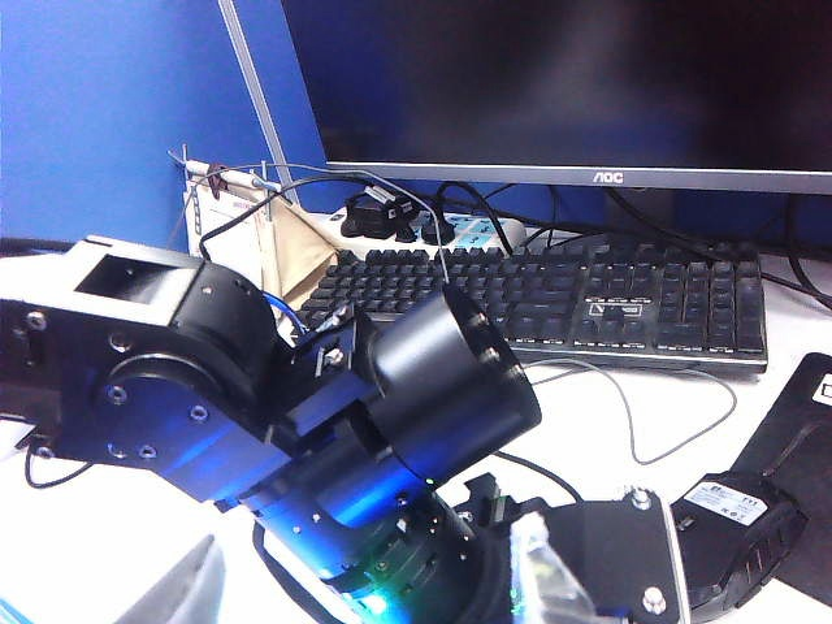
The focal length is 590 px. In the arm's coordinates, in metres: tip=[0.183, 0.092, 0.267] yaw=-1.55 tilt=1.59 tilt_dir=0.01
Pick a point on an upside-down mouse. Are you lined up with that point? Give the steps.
Upside-down mouse: at (735, 514)
Spot straight below the gripper: below the picture
Error right in the picture ~ 0.139 m
Error up in the picture ~ 0.162 m
Picture right, in the arm's axes = (cos(yaw), sin(yaw)) = (cos(-1.55), sin(-1.55)) = (0.021, -1.000)
Picture up, in the arm's axes = (-sin(yaw), cos(yaw)) = (1.000, 0.021)
Move = error right * picture right + error up * picture up = 0.139 * (0.021, -1.000) + 0.162 * (1.000, 0.021) = (0.165, -0.136) m
Goal = tip + move = (0.183, 0.092) + (0.165, -0.136) = (0.348, -0.044) m
Length of the move = sqrt(0.165**2 + (-0.136)**2) = 0.214 m
Lined up (within 0.02 m)? 0.214 >= 0.02, so no
